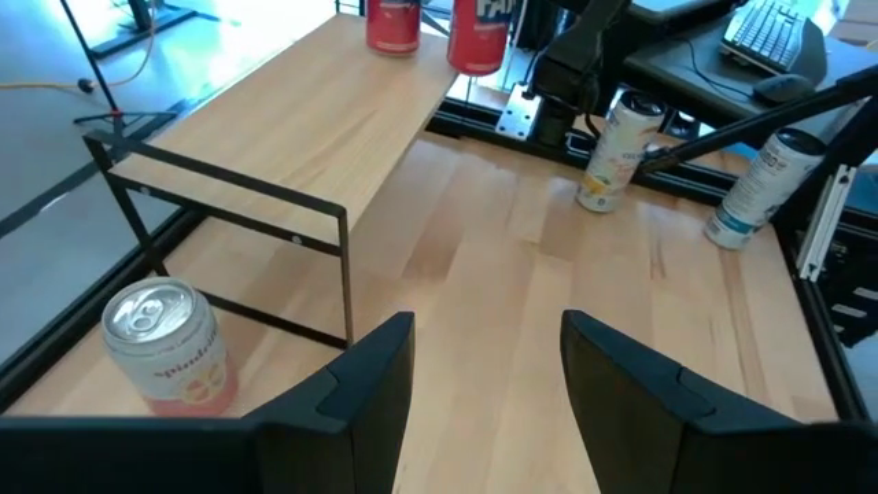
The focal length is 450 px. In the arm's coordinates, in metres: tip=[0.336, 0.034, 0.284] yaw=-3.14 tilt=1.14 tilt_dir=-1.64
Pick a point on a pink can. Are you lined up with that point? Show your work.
Pink can: at (169, 349)
Where the gripper would land if lowered straight down: below the image
Offset right in the image ≈ -0.165 m
Offset up in the image ≈ 0.094 m
Image right, in the arm's axes = (cos(yaw), sin(yaw)) = (cos(-3.14), sin(-3.14)) = (-1.000, -0.002)
Image up, in the arm's axes = (-sin(yaw), cos(yaw)) = (0.002, -1.000)
Move = offset right × image right + offset up × image up = -0.165 × (-1.000, -0.002) + 0.094 × (0.002, -1.000) = (0.165, -0.094) m
Target = tip + move = (0.336, 0.034) + (0.165, -0.094) = (0.501, -0.060) m
Length of the move = √(0.165² + (-0.094)²) = 0.190 m
Lined up (within 0.02 m)? 0.190 ≥ 0.02, so no
